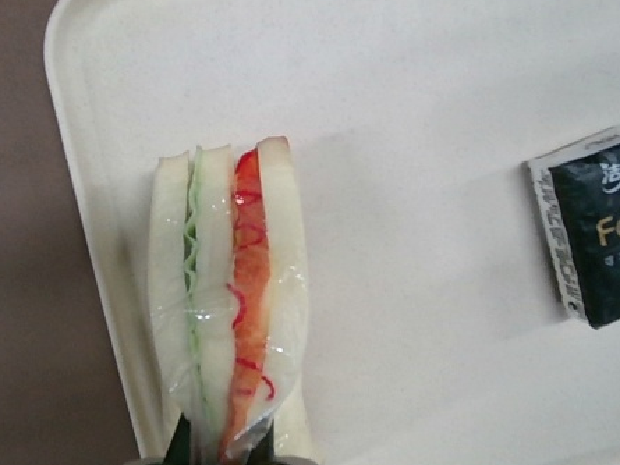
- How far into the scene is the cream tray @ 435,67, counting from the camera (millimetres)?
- 227 mm
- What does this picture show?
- A sandwich in clear plastic wrap, with green and red fillings, lies on a cream tray, with a small dark package at the right edge of the view.
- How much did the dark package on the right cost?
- Can't tell from the photo.
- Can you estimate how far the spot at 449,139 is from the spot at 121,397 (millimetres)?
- 179 mm
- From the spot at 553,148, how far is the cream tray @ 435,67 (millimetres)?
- 65 mm
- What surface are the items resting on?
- They are resting on a cream-coloured tray.
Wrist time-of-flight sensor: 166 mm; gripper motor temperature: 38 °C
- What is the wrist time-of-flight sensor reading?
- The wrist time-of-flight sensor reads 166 mm.
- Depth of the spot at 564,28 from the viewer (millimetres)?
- 232 mm
